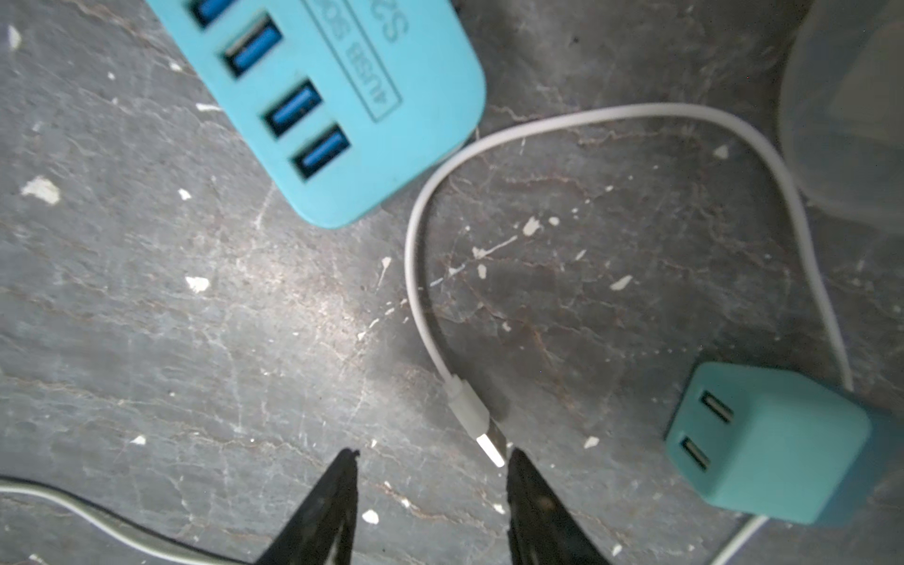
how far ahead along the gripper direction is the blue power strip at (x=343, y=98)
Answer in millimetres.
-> 12 millimetres
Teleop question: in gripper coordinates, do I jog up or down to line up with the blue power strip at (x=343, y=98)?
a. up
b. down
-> a.
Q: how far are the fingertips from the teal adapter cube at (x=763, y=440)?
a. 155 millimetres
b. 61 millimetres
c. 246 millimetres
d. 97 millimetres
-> d.
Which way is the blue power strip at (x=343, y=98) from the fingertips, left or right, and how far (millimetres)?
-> 20 millimetres to the left
